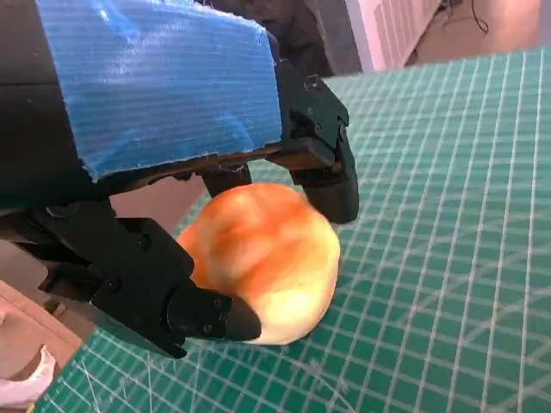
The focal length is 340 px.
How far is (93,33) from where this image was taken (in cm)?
5.1

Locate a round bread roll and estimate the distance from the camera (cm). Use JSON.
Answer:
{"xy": [263, 259], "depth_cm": 12.9}

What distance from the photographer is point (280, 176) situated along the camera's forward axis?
248mm

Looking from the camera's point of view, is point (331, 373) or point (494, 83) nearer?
point (331, 373)

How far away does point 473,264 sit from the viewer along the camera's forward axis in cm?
14.6

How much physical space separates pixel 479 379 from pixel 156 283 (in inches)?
4.46

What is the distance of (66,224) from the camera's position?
0.225 ft

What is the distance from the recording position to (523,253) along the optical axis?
0.462 ft

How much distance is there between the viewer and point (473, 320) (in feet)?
0.43

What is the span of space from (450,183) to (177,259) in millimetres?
155

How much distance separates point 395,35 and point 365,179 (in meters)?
1.64

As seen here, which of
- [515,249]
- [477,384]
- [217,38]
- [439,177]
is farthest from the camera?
[439,177]

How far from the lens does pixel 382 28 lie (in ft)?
4.81

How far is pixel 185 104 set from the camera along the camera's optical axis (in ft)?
0.20

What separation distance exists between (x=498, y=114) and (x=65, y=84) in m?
0.23

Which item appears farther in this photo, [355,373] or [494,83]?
[494,83]

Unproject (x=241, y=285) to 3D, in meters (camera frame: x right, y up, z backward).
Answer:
(-0.012, -0.028, -0.125)

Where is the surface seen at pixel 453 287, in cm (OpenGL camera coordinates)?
(7.6, -3.4, -14.2)
